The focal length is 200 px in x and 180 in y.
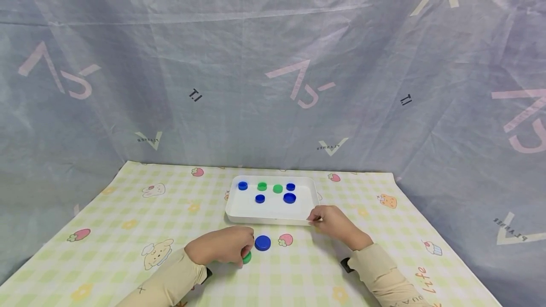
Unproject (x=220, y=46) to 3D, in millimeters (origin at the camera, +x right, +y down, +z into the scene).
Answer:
(-122, -281, 479)

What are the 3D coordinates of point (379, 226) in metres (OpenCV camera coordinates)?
(0.305, 0.233, 0.576)

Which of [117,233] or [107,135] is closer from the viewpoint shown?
[117,233]

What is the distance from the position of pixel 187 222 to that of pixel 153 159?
1.093 ft

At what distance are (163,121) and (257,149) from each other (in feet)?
1.01

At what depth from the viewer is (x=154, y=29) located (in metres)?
0.45

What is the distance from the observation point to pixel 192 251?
14.11 inches

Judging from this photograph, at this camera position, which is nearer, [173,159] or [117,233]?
[117,233]

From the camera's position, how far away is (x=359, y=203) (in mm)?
658

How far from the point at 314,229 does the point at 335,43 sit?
0.53 meters

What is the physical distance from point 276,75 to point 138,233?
22.57 inches

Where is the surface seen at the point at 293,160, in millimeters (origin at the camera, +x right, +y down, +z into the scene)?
(80, 29, 762)

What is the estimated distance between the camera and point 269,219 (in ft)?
1.78

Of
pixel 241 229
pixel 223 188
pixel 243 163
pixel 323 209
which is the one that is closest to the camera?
pixel 241 229

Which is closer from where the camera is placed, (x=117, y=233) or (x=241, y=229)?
(x=241, y=229)

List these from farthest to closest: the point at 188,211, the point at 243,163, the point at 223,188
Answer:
the point at 243,163
the point at 223,188
the point at 188,211

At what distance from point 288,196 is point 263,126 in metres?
0.26

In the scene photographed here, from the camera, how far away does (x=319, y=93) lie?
56.9cm

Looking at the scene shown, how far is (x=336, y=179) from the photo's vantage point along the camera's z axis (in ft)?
2.53

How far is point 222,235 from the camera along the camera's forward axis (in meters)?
0.40

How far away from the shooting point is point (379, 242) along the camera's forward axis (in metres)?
0.53

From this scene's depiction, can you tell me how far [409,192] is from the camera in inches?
29.07

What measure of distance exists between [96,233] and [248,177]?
427 millimetres
